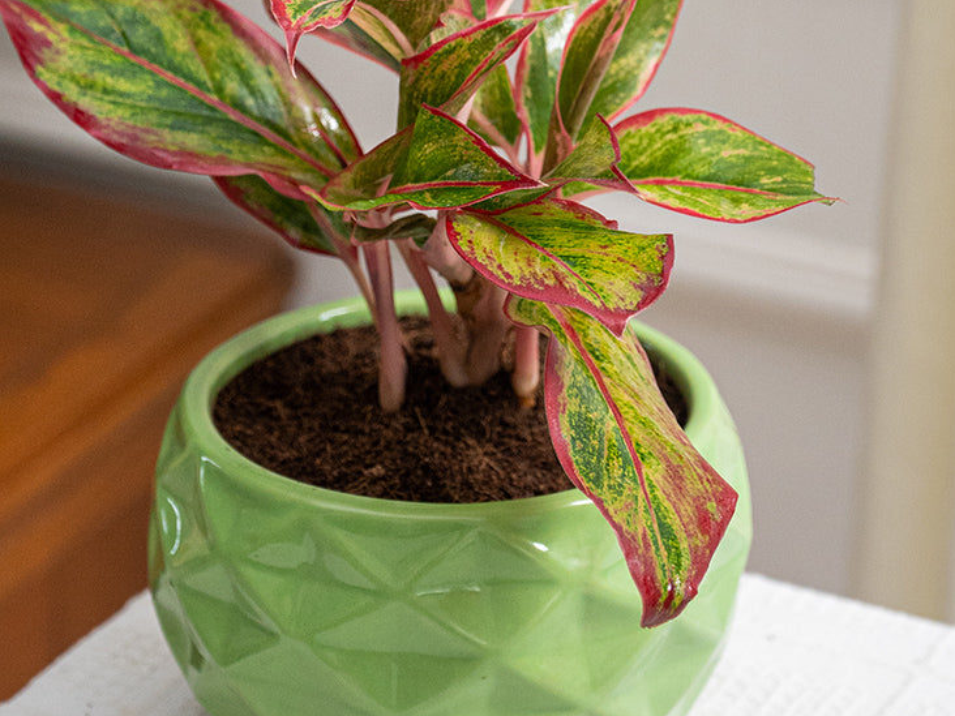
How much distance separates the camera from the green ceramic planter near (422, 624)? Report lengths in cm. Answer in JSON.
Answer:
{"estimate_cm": 59.3}
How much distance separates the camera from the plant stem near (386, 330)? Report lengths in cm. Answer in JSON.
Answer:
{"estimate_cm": 63.9}
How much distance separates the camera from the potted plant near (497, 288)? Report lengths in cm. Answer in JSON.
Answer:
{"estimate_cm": 63.2}
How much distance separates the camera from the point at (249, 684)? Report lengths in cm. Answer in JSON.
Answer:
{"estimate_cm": 61.8}
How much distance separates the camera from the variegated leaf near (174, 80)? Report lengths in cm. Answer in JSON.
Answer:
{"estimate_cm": 62.0}
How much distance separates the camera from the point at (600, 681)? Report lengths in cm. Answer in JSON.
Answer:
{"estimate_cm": 60.6}
